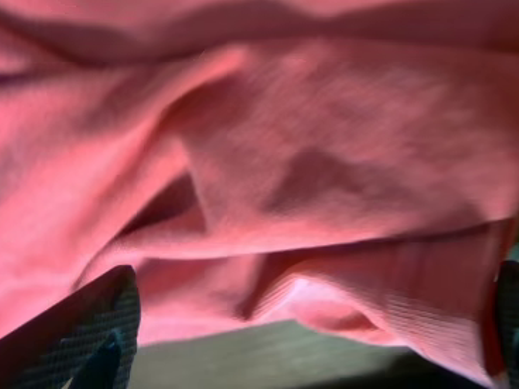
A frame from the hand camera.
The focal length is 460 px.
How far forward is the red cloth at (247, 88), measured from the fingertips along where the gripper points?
42 millimeters in the pointing direction.
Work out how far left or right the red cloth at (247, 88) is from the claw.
Looks like 17 millimeters to the left.
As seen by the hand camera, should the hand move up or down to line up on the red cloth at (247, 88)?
The answer is up.
